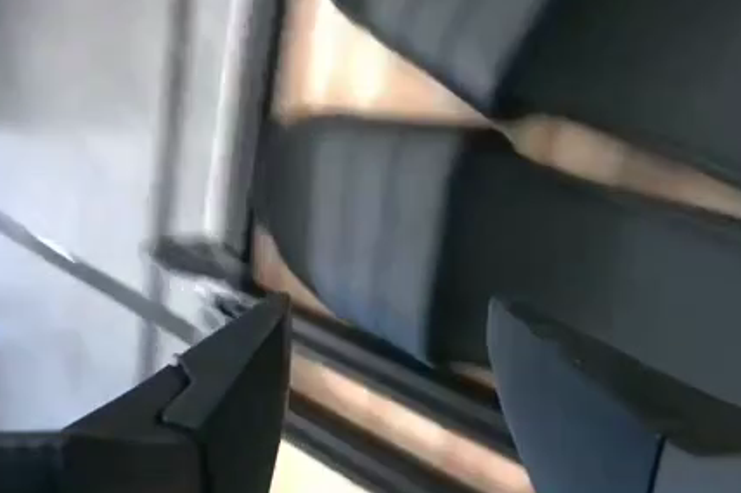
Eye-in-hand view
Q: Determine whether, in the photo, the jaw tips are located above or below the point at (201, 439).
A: In the photo, the jaw tips are above the point at (201, 439).
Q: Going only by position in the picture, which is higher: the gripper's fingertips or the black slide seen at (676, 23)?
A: In the picture, the black slide seen at (676, 23) appears higher than the gripper's fingertips.
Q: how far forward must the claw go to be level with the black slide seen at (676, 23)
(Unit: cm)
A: Around 11.9 cm forward.
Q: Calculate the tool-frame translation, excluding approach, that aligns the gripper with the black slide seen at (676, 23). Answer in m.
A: It's 0.112 m right and 0.054 m up.
